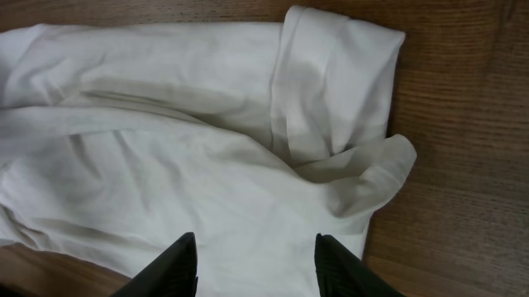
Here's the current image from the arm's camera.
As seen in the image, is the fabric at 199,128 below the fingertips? No.
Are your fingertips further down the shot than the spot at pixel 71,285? No.
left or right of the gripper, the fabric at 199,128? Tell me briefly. Left, as far as I can tell.
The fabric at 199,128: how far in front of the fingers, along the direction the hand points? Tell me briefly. Approx. 0.128m.
